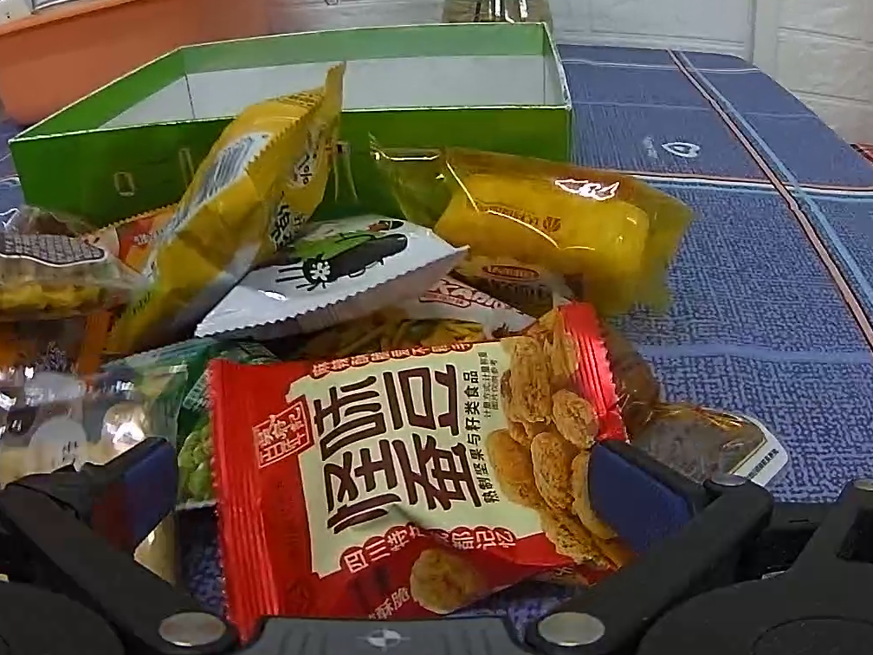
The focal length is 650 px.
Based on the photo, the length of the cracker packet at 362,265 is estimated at 0.070 m.
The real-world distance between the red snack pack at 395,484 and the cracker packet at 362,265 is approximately 0.075 m.
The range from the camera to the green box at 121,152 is 0.282 m.
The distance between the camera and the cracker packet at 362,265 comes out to 0.191 m.
